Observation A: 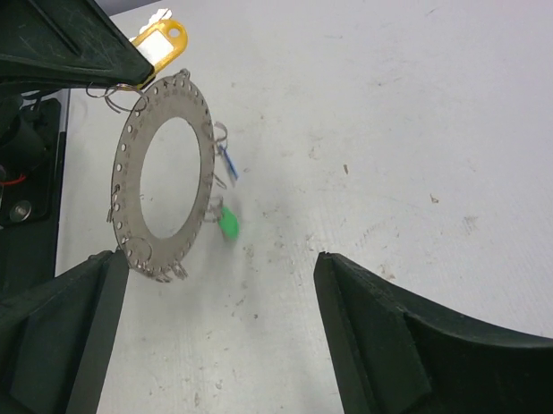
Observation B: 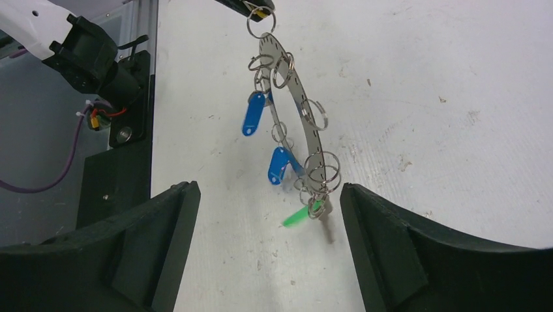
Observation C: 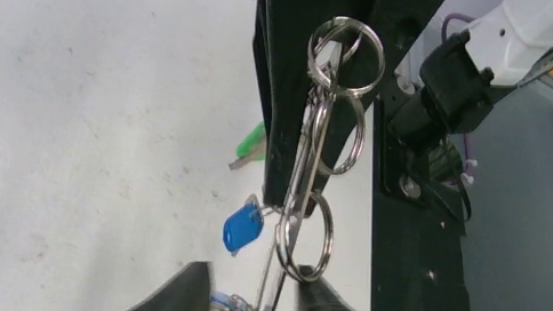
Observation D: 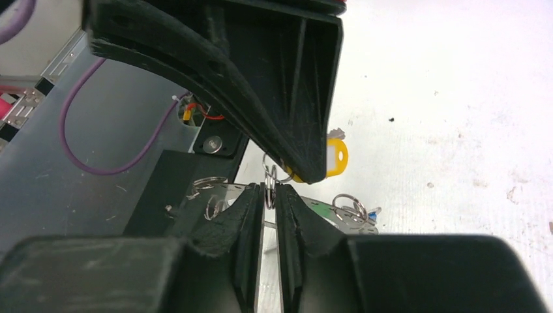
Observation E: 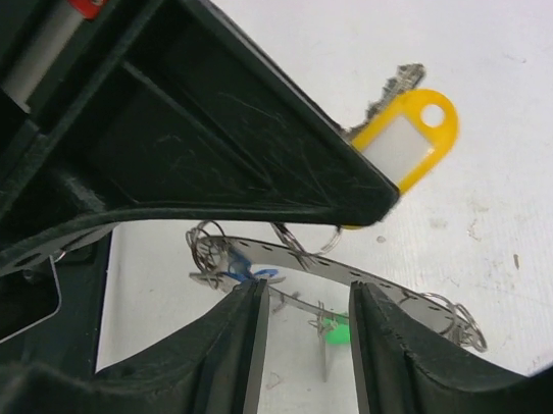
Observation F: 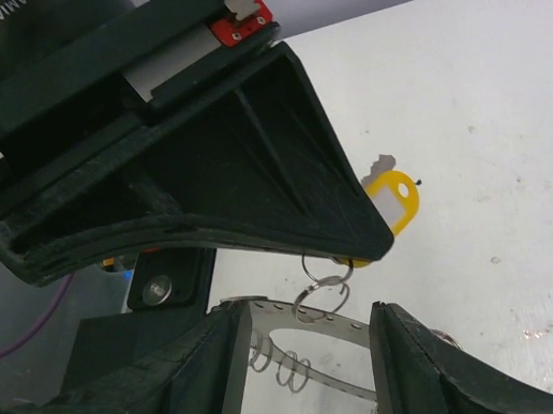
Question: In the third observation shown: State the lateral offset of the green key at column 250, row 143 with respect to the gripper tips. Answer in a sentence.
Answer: My estimate is 17 millimetres left.

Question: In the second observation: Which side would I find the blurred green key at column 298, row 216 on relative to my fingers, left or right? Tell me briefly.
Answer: The blurred green key at column 298, row 216? right.

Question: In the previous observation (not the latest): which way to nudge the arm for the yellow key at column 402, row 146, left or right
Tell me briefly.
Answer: Right, judging by the image.

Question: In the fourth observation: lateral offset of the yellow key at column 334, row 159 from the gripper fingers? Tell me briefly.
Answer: For the yellow key at column 334, row 159: 38 millimetres right.

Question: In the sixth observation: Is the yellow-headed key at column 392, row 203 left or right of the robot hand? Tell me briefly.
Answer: Hmm, right.

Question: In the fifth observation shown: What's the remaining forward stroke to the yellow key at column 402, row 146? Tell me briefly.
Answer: 18 millimetres from the fingertips.

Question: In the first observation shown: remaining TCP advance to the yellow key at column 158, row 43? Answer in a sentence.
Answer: I'd say 118 millimetres.

